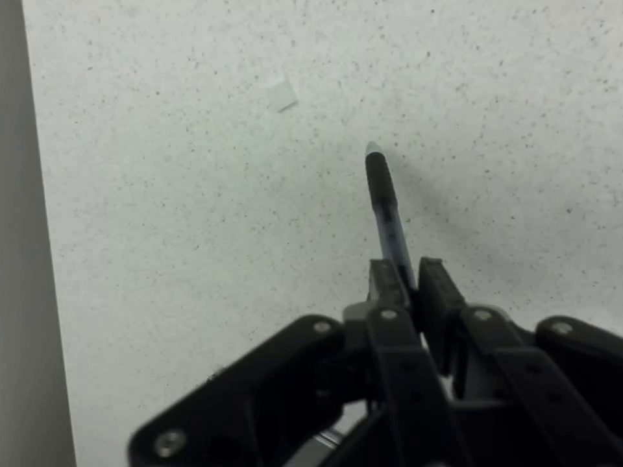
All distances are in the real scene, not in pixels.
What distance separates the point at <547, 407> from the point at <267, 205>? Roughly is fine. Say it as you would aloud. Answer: Twenty-six centimetres.
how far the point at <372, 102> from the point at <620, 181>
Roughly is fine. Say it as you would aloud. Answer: Fourteen centimetres.
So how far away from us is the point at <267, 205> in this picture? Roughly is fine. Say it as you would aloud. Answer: Thirty-three centimetres.
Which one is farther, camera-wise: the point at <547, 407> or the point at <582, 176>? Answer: The point at <582, 176>.
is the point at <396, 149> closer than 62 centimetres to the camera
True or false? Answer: True.
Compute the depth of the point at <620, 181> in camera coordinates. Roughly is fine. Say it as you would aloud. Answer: Twenty-five centimetres.
